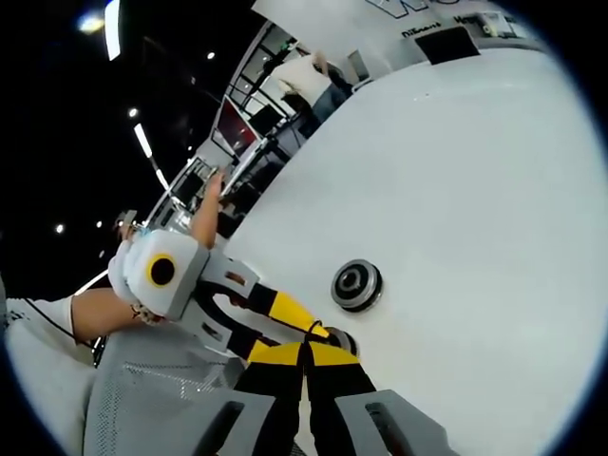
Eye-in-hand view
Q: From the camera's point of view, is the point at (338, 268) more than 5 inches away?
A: yes
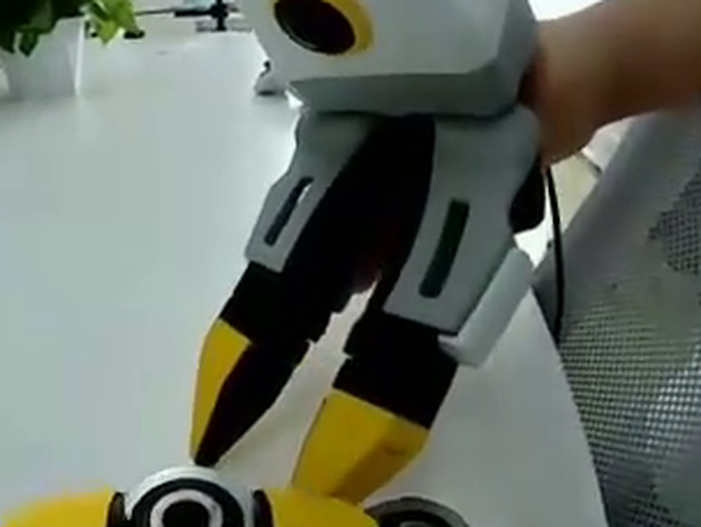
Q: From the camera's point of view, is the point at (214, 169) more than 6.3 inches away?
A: yes
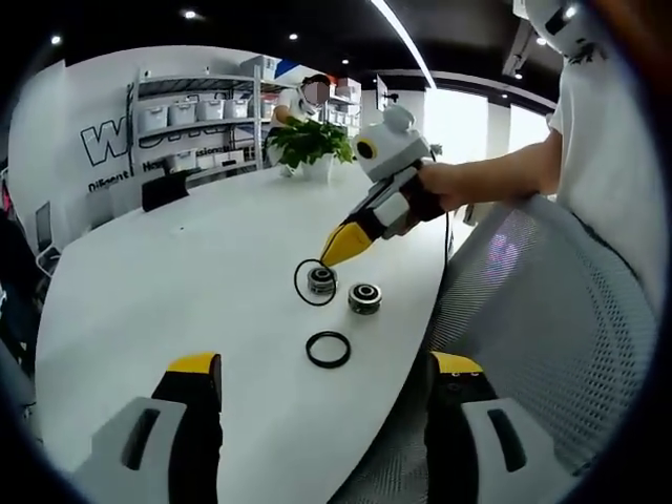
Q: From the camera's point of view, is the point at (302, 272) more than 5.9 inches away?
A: yes
